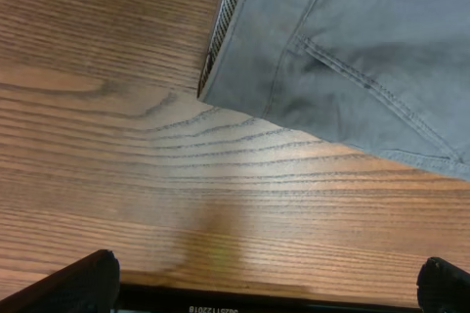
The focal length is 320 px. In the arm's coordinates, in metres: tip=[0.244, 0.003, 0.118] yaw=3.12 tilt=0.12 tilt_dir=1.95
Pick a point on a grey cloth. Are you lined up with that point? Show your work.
Grey cloth: pixel (422, 70)
Going straight down, the gripper lands at: (260, 98)
Gap right in the image ≈ 0.104 m
Gap up in the image ≈ 0.017 m
Image right, in the arm's axes = (cos(yaw), sin(yaw)) = (cos(3.12), sin(3.12)) = (-1.000, 0.022)
Image up, in the arm's axes = (-sin(yaw), cos(yaw)) = (-0.022, -1.000)
Move = gap right × image right + gap up × image up = 0.104 × (-1.000, 0.022) + 0.017 × (-0.022, -1.000) = (-0.104, -0.015) m
New position = tip + move = (0.244, 0.003) + (-0.104, -0.015) = (0.140, -0.012) m
Length of the move = √((-0.104)² + (-0.015)²) = 0.105 m
Lined up (within 0.02 m)? 0.105 ≥ 0.02, so no
